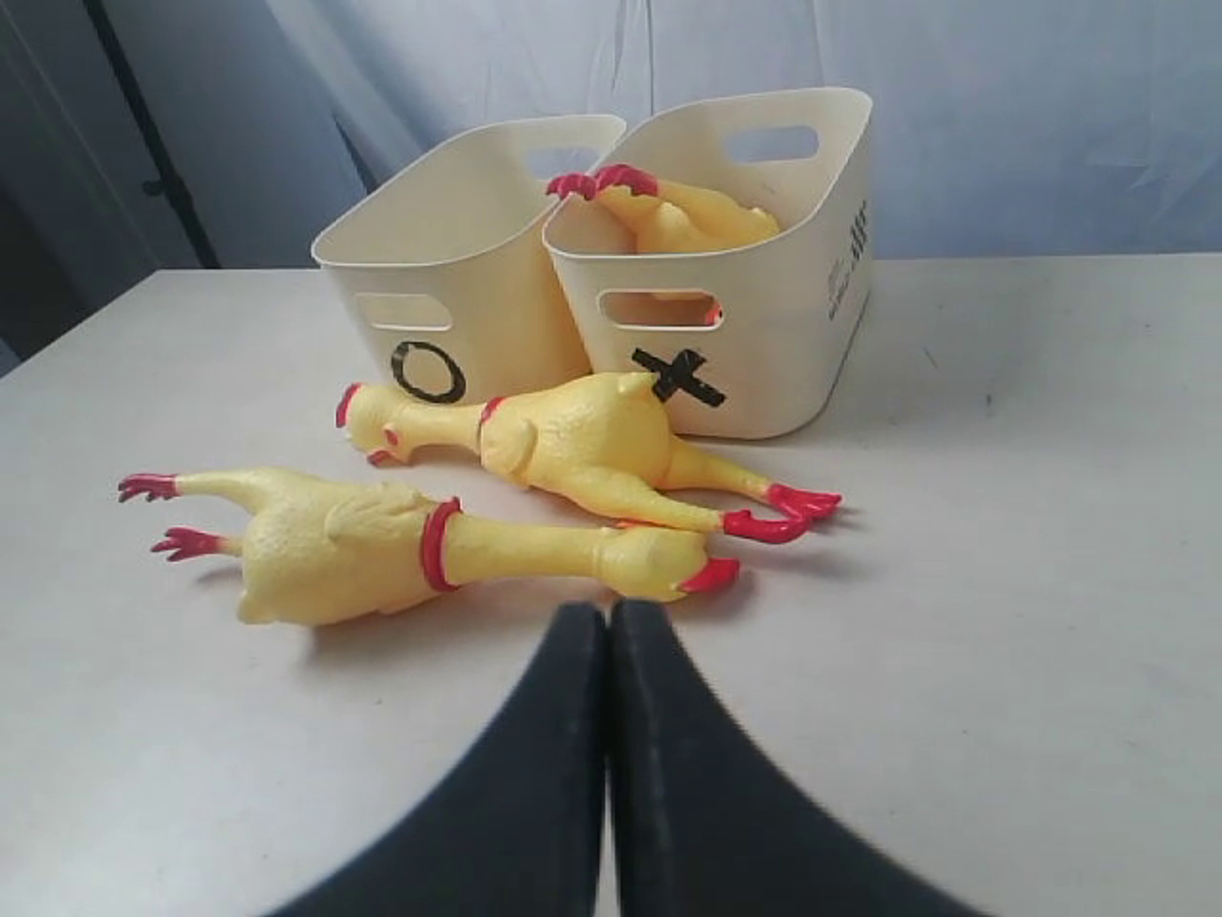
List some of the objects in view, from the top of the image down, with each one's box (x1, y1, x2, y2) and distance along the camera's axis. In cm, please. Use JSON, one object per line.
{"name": "beige plastic bin", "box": [544, 88, 873, 439], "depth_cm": 55.0}
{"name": "beige plastic bin", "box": [311, 115, 626, 405], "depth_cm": 59.3}
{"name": "yellow rubber chicken", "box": [548, 164, 781, 325], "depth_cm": 64.2}
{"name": "yellow rubber chicken", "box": [336, 373, 840, 543], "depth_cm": 54.0}
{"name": "yellow rubber chicken", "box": [118, 468, 739, 627], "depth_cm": 50.4}

